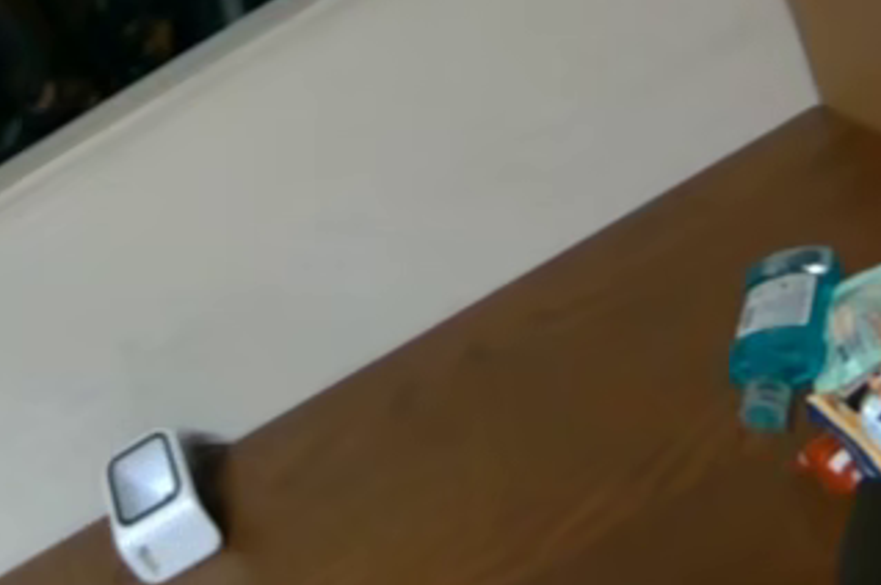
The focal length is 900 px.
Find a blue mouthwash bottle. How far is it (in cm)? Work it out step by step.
Location: (777, 349)
Opposite edges: (737, 328), (824, 344)
Size in the image = √((824 - 737)² + (344 - 328)²) = 88 px
Physical size ≈ 6.4 cm
Depth = focal length · physical size / size in the image = 900 · 6.4 / 88 = 65.5 cm
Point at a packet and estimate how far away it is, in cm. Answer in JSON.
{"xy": [863, 338], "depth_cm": 65.2}
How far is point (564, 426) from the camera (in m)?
0.772
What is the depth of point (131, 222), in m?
0.862
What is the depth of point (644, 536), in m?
0.652
